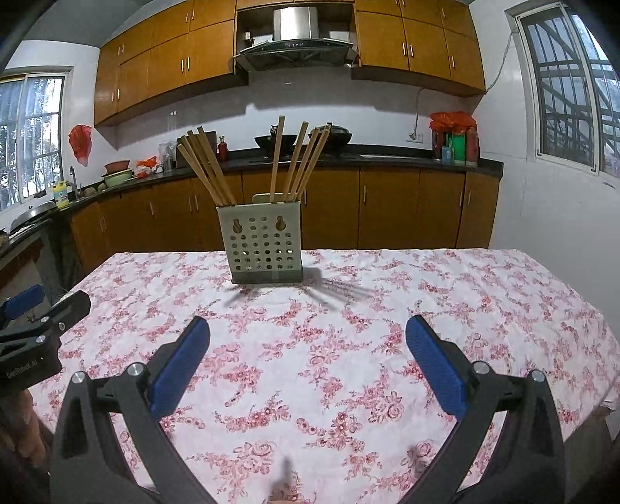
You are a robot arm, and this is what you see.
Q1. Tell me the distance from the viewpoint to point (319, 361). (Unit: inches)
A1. 10.2 in.

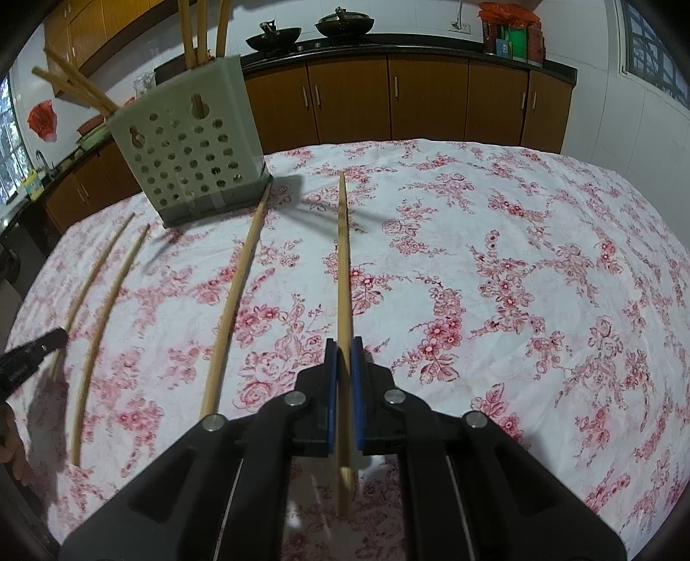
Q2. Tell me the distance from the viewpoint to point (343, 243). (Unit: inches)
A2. 7.3 in.

